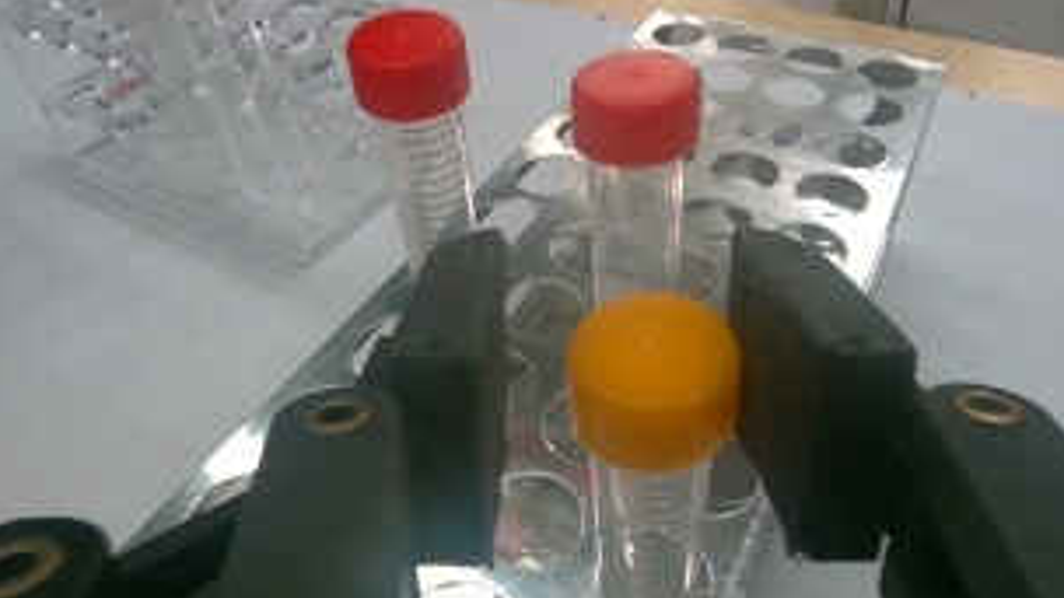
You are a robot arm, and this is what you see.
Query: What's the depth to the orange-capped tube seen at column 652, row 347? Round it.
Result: Approximately 0.08 metres
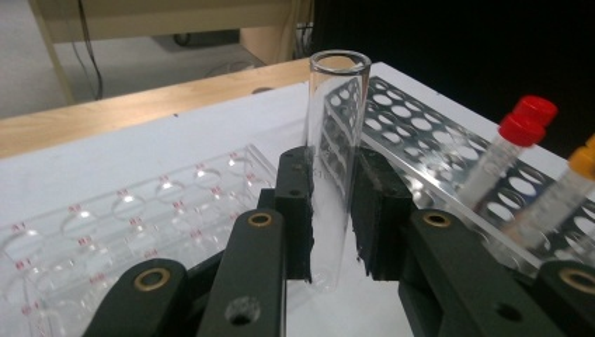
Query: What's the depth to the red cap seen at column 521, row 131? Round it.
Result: Approximately 0.17 metres
